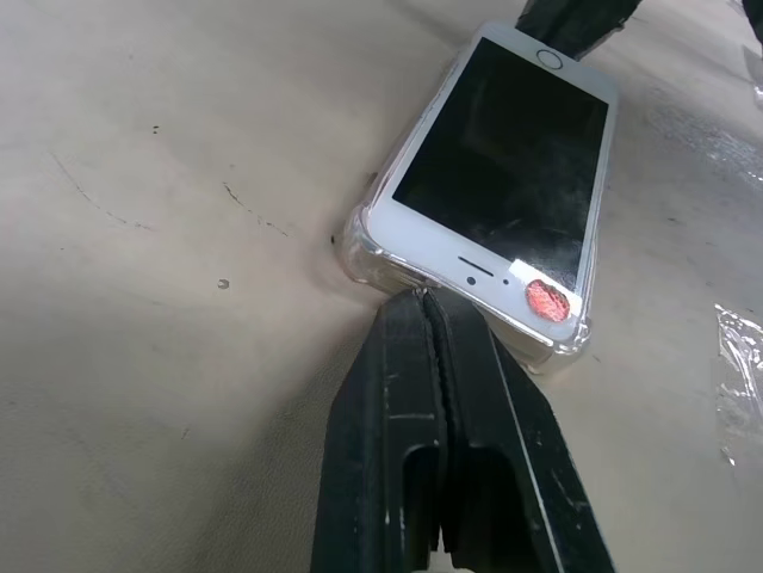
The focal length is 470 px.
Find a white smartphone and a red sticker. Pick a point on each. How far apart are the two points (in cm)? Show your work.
White smartphone: at (485, 203), depth ~ 11.7 cm
Red sticker: at (550, 303), depth ~ 10.8 cm
Gap in the image plane ~ 2.8 cm
Depth gap = 11.7 - 10.8 = 0.9 cm
Straight-line distance = sqrt(gap in the image plane**2 + depth gap**2) = sqrt(2.8**2 + 0.9**2) = 2.9 cm
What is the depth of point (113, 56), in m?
0.117
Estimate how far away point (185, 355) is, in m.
0.086
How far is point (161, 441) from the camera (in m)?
0.078
